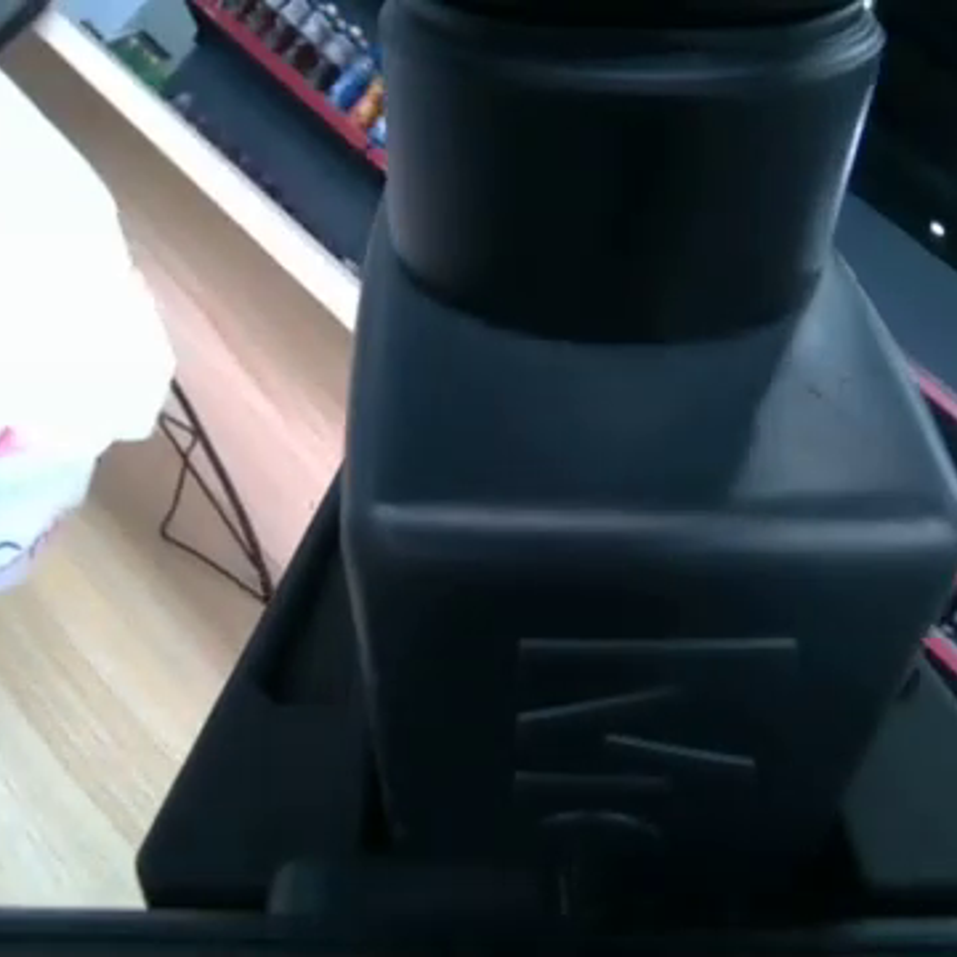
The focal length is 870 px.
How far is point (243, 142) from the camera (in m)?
2.01
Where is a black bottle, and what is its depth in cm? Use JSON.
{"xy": [657, 517], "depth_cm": 5.1}
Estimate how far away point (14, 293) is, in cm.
34.4
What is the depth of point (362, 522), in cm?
5.2
